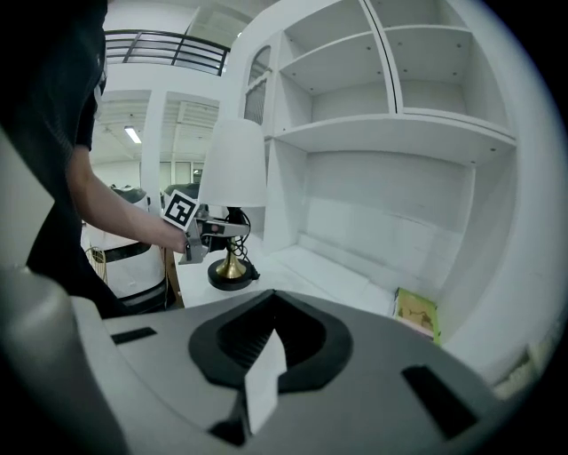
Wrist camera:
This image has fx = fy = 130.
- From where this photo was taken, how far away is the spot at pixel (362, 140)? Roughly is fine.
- Somewhere near 15 in.
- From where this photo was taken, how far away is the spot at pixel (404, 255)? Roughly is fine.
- Somewhere near 16 in.
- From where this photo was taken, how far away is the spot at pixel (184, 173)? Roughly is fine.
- Somewhere near 134 in.
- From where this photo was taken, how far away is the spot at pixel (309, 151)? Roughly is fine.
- Somewhere near 24 in.
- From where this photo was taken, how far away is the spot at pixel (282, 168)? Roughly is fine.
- Somewhere near 21 in.
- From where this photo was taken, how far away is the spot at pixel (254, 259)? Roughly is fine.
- Somewhere near 22 in.
